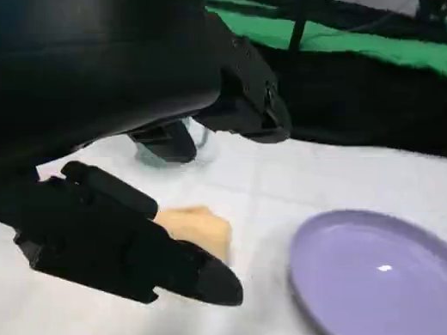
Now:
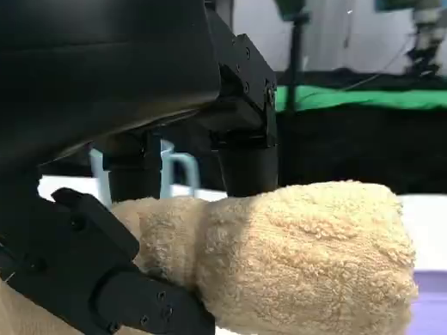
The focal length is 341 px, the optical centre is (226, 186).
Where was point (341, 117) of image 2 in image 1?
[339, 63]
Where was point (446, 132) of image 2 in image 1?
[427, 92]
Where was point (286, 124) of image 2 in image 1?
[288, 64]
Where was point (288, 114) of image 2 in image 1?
[291, 53]
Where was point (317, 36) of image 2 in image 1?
out of view
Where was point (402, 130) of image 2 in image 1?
[390, 84]
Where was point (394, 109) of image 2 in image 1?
[387, 63]
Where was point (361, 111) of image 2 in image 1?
[358, 60]
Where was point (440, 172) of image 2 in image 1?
[414, 126]
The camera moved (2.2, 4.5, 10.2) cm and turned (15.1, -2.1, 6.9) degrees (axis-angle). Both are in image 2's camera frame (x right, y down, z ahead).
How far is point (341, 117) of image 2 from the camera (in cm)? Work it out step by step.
Match in image 1: (339, 63)
Lens distortion: small
Without the rotation = (339, 63) rotated by (-15.1, 2.1, -6.9) degrees = (336, 144)
Disparity in y = 144 - 117 = 27 px
Pixels from centre = 144 - 186 = -42 px
Depth = (focal length * move down - pixels from centre * move ahead) / disparity = (341 * 4.5 - (-42) * 10.2) / 27 = (1534.5 - (-428.4)) / 27 = 1962.9 / 27 = 72.7 cm
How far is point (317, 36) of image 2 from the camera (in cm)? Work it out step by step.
Match in image 1: out of view, so can't triangulate
Depth: about 133.3 cm
